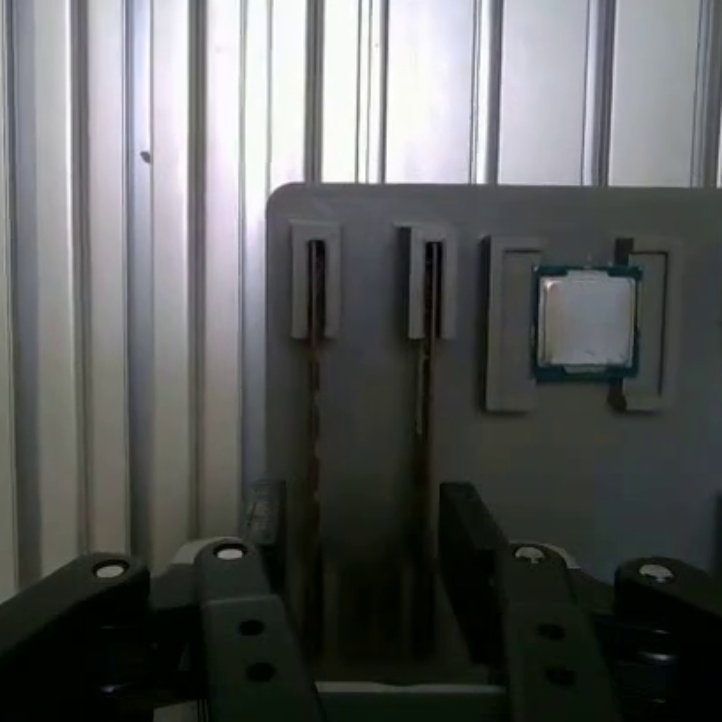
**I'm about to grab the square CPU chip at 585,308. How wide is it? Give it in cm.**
3.4 centimeters

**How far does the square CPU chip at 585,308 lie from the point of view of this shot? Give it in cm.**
22.7 centimeters

